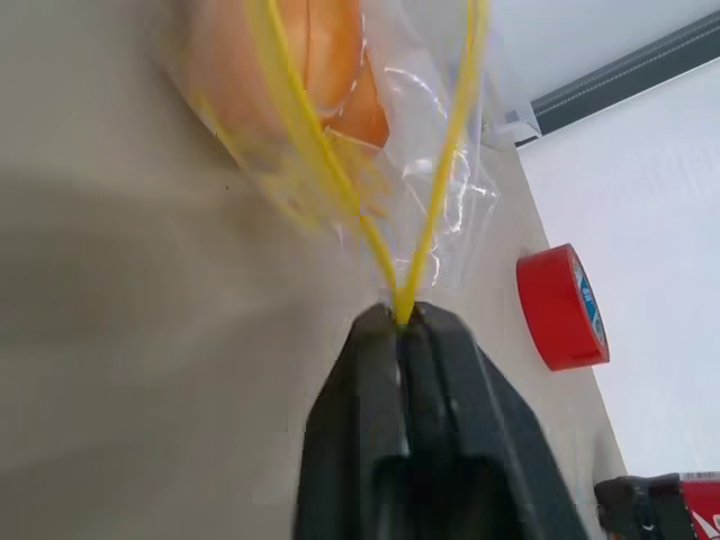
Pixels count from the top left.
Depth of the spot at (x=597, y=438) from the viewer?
482 millimetres
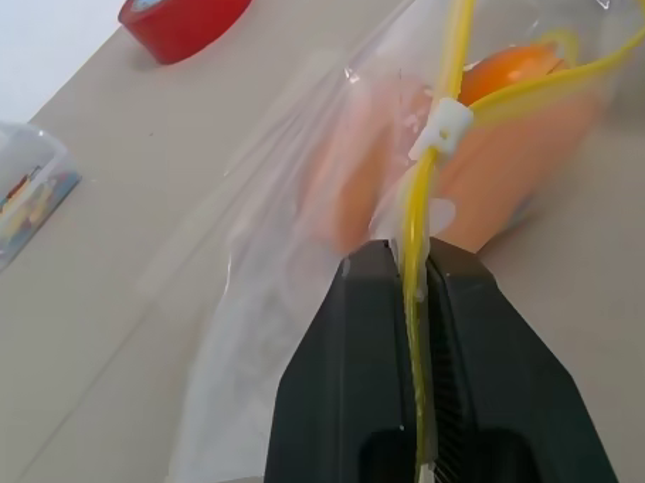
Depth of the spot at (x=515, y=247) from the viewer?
183 millimetres
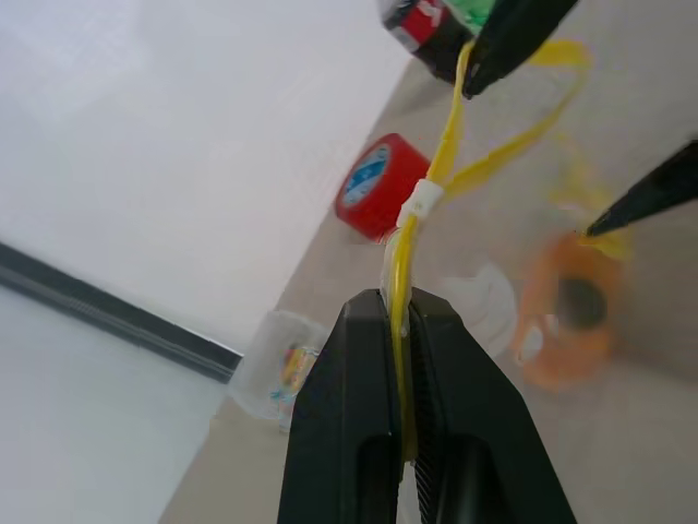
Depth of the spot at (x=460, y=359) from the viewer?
68 millimetres
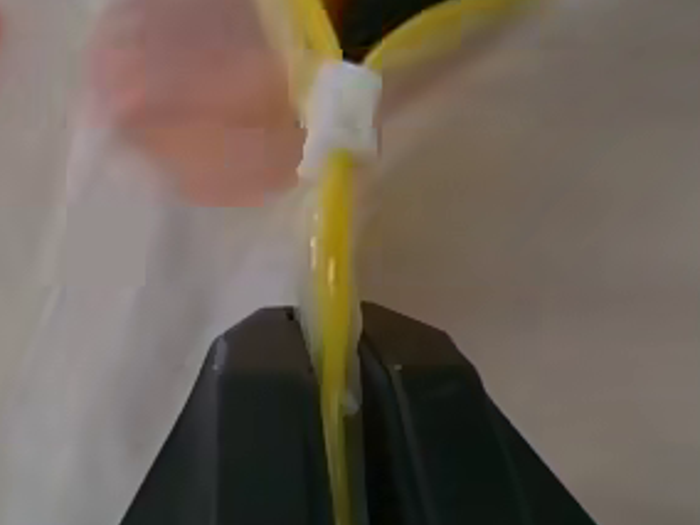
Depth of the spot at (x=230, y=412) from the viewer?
72 millimetres
